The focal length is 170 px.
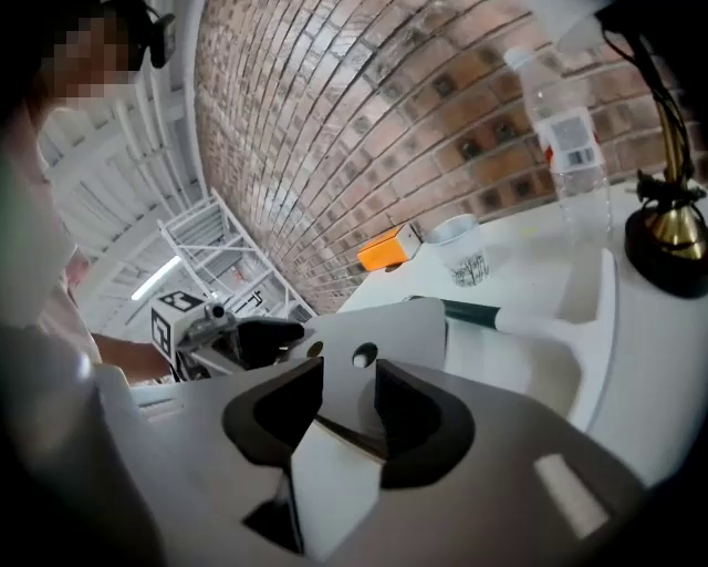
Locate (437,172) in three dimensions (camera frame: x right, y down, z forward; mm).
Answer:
(188, -235, 310)

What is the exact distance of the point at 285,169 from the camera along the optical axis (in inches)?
22.89

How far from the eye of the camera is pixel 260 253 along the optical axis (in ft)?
4.60

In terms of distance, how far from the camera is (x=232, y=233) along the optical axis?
6.156ft

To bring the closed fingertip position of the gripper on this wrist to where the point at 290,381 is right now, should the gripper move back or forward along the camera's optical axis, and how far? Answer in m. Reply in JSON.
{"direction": "back", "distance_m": 0.041}

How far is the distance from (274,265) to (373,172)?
138.3cm

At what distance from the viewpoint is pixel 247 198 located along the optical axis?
96.1 cm

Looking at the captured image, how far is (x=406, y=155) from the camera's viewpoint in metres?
0.32

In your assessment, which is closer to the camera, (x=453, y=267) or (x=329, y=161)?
(x=453, y=267)

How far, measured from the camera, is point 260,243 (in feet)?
4.49

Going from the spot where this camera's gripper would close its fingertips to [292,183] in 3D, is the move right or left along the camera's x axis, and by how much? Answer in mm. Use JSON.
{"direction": "left", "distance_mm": 240}

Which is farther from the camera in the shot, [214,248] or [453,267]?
[214,248]

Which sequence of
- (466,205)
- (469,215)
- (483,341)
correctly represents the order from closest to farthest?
1. (483,341)
2. (469,215)
3. (466,205)

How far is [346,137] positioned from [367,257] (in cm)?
34.1

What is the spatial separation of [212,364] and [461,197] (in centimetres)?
49.6

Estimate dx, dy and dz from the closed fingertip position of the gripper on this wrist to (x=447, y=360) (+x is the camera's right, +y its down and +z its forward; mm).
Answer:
(106, 33, 45)

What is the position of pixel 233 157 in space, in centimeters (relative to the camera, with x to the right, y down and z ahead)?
(-69.6, -71.1, 73.3)

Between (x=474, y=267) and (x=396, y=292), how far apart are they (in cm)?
16.5

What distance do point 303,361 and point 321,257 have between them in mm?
806

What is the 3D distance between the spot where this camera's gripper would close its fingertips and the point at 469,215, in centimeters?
23.3

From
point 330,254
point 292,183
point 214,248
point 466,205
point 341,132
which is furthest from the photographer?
point 214,248

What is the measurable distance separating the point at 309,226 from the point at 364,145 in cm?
46.5

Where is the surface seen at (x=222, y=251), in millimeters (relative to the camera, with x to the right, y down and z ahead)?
(-1164, -241, 1277)

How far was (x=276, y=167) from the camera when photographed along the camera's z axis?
1.985ft

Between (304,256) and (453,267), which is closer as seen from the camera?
(453,267)

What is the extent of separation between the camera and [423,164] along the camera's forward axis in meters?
0.32

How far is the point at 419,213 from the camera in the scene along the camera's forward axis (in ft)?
1.33
